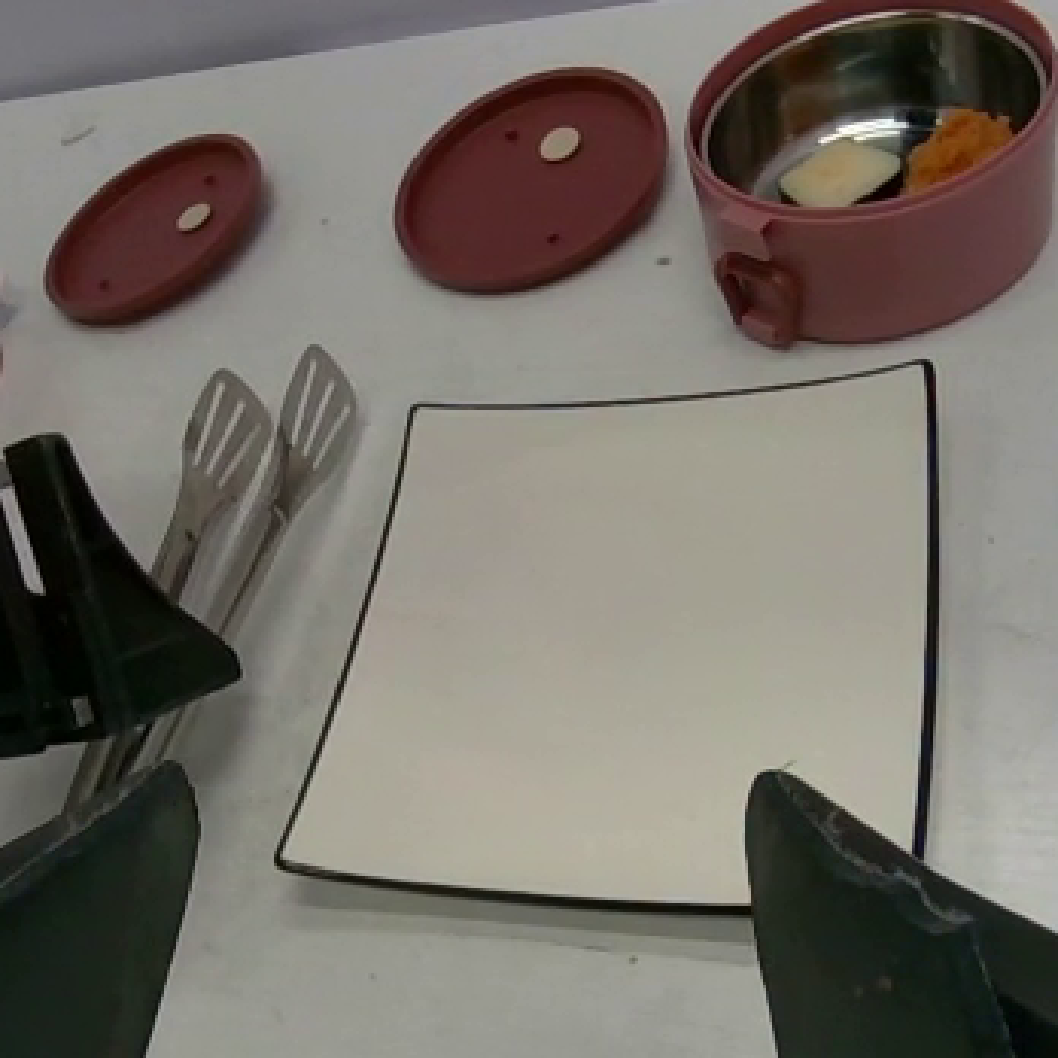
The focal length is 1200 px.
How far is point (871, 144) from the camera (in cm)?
52.4
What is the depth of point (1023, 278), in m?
0.481
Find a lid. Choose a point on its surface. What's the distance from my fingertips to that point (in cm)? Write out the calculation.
Where the fingertips would meet: pixel (467, 795), depth ≈ 14.9 cm
Lid: pixel (539, 174), depth ≈ 60.3 cm
Ahead = object depth - fingertip depth = 60.3 - 14.9 = 45.4 cm
Right of the fingertips ≈ 1.7 cm
Down from the fingertips ≈ -26.4 cm
Distance = √(ahead² + right² + down²) = √(45.4² + 1.7² + (-26.4)²) = 52.5 cm
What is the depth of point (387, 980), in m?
0.404
